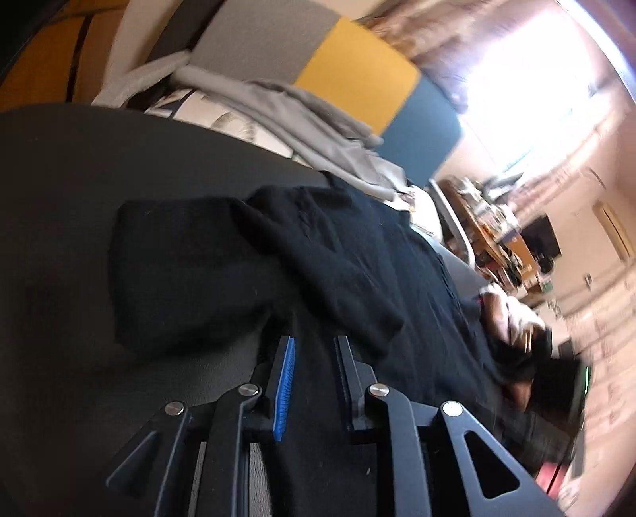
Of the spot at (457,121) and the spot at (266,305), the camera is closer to the spot at (266,305).
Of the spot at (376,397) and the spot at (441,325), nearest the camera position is the spot at (376,397).
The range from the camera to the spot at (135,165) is 19 centimetres.
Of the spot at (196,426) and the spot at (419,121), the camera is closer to the spot at (196,426).
